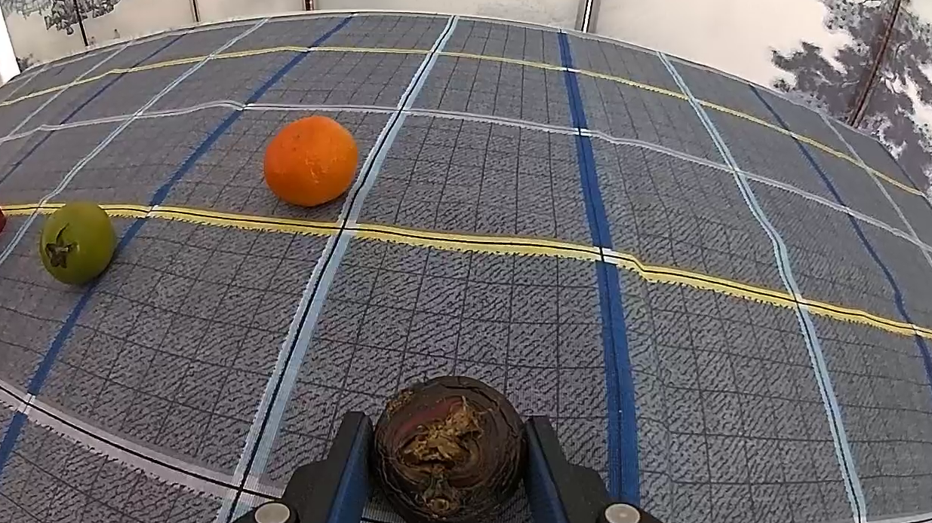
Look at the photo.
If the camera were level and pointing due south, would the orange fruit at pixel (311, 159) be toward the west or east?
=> east
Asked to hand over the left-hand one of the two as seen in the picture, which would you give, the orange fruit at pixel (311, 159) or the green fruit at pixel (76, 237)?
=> the green fruit
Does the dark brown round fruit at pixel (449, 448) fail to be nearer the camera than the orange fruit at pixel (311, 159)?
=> no
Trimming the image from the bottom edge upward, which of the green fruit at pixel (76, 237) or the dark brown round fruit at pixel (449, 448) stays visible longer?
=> the green fruit
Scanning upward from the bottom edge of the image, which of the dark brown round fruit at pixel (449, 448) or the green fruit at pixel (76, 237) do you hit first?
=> the dark brown round fruit
